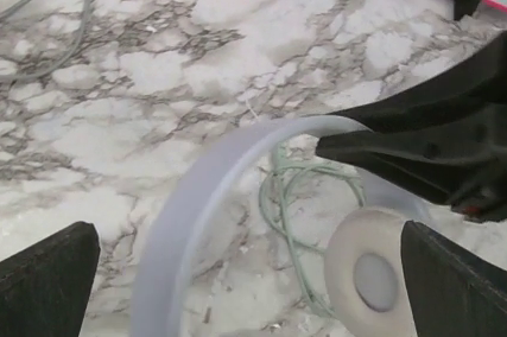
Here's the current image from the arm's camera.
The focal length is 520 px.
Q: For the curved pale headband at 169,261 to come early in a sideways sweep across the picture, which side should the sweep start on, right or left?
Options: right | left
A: left
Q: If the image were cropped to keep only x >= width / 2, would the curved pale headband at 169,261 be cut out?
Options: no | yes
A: yes
